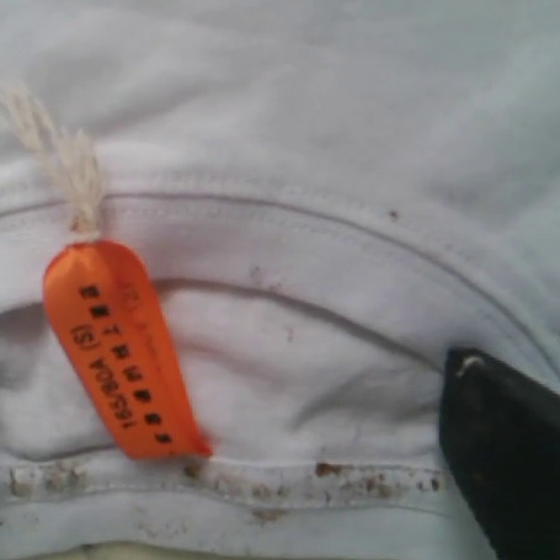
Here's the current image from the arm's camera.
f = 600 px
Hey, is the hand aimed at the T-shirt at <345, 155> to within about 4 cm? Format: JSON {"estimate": false}
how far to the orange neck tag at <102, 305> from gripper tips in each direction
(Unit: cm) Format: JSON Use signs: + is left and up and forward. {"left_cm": 1.8, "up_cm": 2.5, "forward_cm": -0.9}
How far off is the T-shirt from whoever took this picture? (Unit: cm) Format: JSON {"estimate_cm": 11.0}
